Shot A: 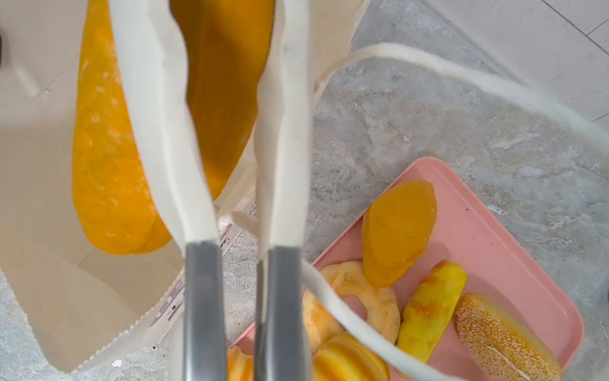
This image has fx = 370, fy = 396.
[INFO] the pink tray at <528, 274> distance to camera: 48.4 cm
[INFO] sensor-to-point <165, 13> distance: 7.3 cm
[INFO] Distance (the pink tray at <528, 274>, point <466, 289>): 8.5 cm
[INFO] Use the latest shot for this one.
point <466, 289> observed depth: 45.4 cm
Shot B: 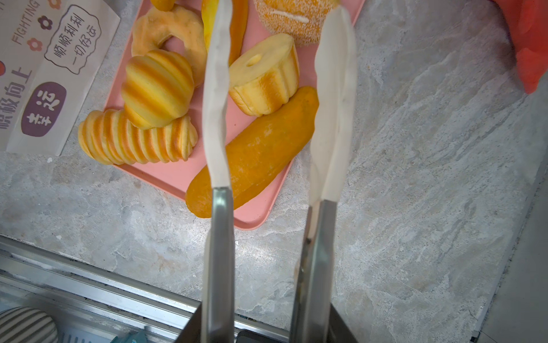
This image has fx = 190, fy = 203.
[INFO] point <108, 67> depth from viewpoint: 28.1 cm
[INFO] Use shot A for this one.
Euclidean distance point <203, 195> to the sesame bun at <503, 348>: 40.6 cm
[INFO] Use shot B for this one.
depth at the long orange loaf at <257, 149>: 22.6 cm
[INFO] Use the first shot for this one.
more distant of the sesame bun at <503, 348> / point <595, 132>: point <595, 132>
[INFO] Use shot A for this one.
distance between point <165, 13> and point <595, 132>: 65.9 cm
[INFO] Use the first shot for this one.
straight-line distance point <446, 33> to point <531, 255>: 29.5 cm
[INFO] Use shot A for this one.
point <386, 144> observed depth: 48.6 cm
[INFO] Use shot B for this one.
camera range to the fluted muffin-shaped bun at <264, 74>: 18.9 cm
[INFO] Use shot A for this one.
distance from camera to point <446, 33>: 57.0 cm
